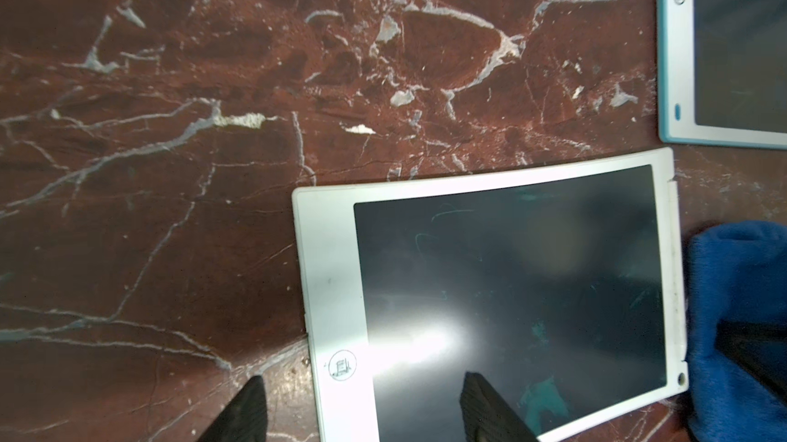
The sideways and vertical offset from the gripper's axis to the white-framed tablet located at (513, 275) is 8.4 centimetres right and 2.1 centimetres down.
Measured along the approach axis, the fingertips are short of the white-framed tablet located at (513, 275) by 7.8 centimetres.
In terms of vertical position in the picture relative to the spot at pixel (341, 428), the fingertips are further up.
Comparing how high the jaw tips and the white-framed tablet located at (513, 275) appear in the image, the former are lower.
